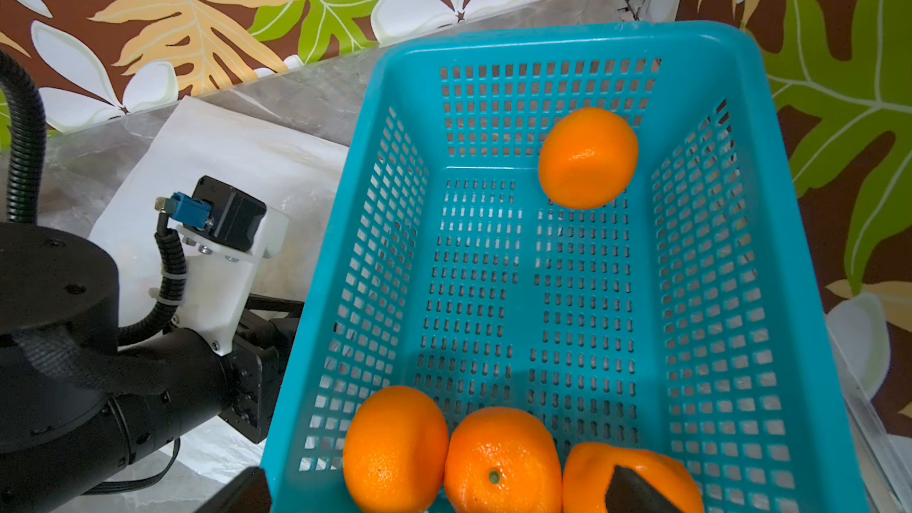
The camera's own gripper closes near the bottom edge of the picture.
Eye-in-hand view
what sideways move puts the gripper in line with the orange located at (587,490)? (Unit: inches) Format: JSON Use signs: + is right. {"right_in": 3.2}
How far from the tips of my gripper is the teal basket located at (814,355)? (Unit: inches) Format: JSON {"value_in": 7.2}
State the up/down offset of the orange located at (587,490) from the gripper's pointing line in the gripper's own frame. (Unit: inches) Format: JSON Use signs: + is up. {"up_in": -3.4}
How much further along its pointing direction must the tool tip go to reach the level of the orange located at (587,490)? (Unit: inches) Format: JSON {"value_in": 2.4}
